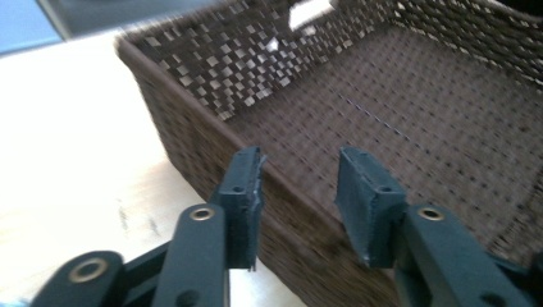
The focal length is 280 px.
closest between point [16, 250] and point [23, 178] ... point [16, 250]
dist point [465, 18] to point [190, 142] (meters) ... 0.373
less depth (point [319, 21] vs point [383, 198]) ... point [383, 198]
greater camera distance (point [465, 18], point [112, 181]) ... point [465, 18]
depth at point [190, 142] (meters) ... 0.184
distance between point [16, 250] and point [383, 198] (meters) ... 0.267
